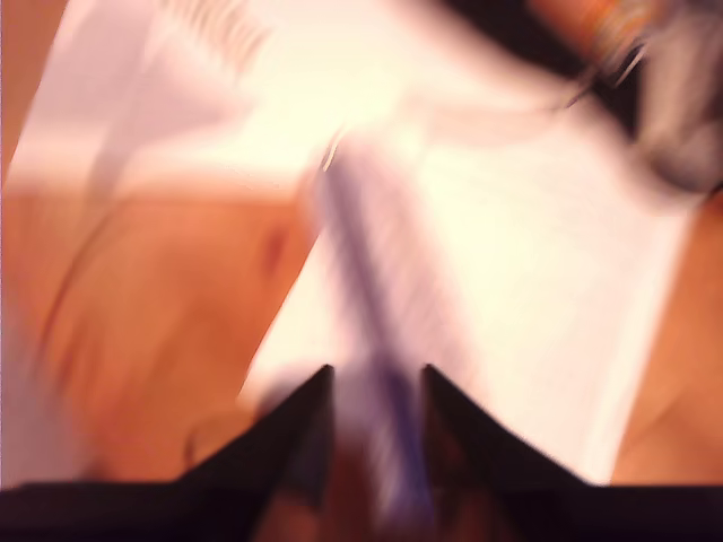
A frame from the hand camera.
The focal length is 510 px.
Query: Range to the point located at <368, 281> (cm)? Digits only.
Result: 32.5
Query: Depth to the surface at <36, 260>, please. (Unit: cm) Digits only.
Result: 35.0
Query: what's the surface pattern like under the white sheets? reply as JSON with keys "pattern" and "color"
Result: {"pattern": "wood-like with darker streaks", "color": "orange-brown"}
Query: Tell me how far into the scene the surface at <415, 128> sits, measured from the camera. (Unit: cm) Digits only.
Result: 36.5
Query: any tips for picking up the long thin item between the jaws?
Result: Close the jaws gently across its narrow width, keeping them lined up with its length.
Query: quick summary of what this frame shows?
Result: A blurry wrist-cam view of a long, thin purple-blue item between dark gripper jaws, over white paper-like sheets on an orange-brown wooden-looking surface.
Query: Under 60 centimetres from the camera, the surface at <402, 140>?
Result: yes
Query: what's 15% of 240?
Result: 36
